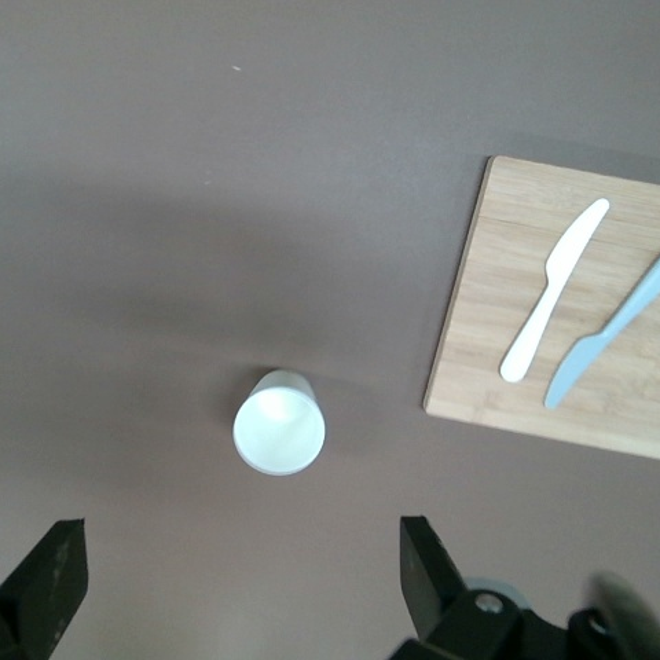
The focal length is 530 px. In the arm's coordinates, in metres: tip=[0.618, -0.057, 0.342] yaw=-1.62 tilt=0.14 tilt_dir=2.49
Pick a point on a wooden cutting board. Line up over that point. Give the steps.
Wooden cutting board: at (495, 316)
Going straight down, the gripper lands at: (292, 310)
Error right in the picture: about 0.183 m
Error up in the picture: about -0.004 m
Picture right, in the arm's axes = (cos(yaw), sin(yaw)) = (cos(-1.62), sin(-1.62)) = (-0.049, -0.999)
Picture up, in the arm's axes = (-sin(yaw), cos(yaw)) = (0.999, -0.049)
Move = error right * picture right + error up * picture up = 0.183 * (-0.049, -0.999) + (-0.004) * (0.999, -0.049) = (-0.013, -0.183) m
Goal = tip + move = (0.618, -0.057) + (-0.013, -0.183) = (0.605, -0.240) m
Length of the move = sqrt((-0.013)^2 + (-0.183)^2) = 0.183 m
Lined up to begin with (within 0.02 m)? 0.183 >= 0.02, so no
